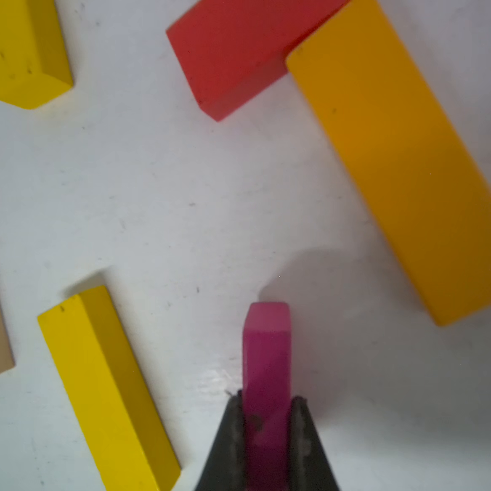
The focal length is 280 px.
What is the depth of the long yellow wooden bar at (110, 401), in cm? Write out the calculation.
Actual span ≈ 3.2 cm
Edges: (76, 415), (147, 386)
Span in the image = sqrt((147 - 76)^2 + (415 - 386)^2) = 77 px
Depth = focal length * actual span / span in the image = 280 * 3.2 / 77 = 11.6 cm
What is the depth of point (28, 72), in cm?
11.5
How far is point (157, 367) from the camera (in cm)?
12.8
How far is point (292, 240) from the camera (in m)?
0.107
